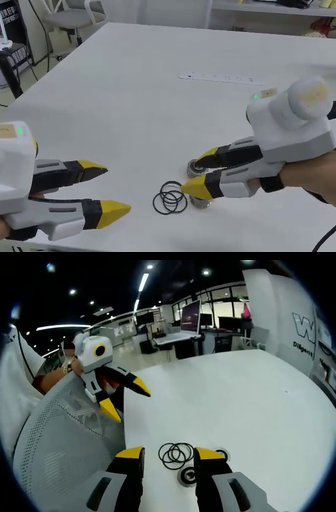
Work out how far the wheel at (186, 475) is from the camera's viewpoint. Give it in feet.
0.5 ft
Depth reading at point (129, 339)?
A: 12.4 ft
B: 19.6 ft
A
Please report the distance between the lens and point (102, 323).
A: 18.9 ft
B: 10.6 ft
B
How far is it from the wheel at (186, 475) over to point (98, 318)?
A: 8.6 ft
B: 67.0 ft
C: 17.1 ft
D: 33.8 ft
C
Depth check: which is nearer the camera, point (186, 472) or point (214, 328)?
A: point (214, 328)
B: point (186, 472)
B
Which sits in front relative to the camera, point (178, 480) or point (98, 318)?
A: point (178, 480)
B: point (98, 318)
A
